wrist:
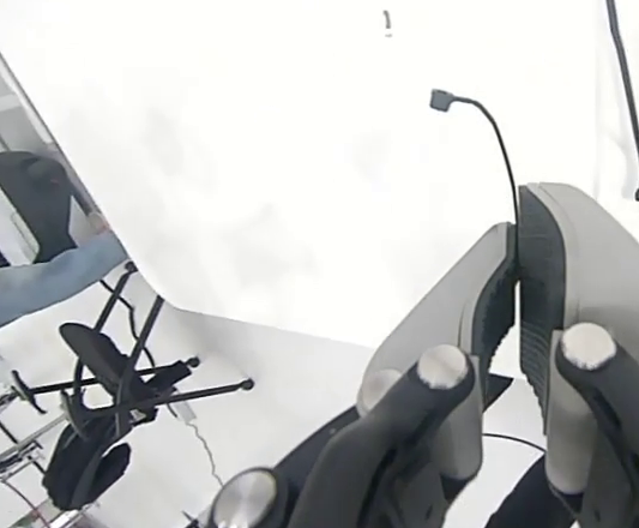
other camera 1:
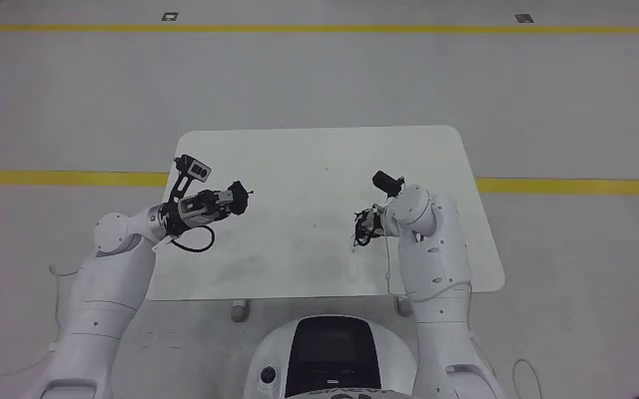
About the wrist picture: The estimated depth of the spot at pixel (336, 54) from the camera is 27.6 centimeters.
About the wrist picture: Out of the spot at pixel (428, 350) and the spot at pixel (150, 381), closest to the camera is the spot at pixel (428, 350).
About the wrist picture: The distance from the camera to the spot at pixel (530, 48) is 18.9 centimeters.
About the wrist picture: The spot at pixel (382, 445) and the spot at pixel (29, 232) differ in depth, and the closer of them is the spot at pixel (382, 445).
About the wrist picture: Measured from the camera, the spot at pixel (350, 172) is 31.7 centimeters away.
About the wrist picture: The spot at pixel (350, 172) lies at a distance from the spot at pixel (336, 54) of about 6.8 centimeters.
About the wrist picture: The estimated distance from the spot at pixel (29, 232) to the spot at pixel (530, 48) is 293.7 centimeters.
